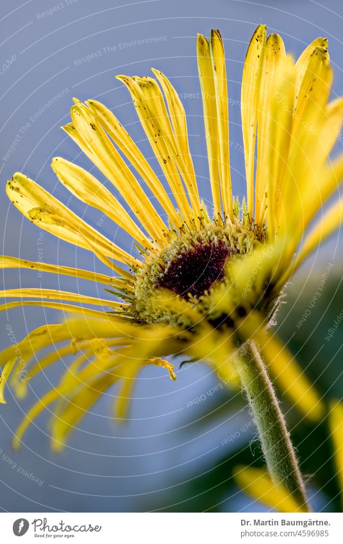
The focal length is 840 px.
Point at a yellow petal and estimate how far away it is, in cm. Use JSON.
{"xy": [267, 128], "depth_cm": 14.3}
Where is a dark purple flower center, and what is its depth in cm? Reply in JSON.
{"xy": [196, 269], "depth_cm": 15.3}
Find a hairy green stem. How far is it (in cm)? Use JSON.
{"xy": [270, 423], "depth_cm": 14.0}
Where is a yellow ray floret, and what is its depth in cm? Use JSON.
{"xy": [265, 489], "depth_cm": 15.0}
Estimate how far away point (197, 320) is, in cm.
13.9
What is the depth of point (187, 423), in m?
0.160
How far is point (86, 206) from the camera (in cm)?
15.9
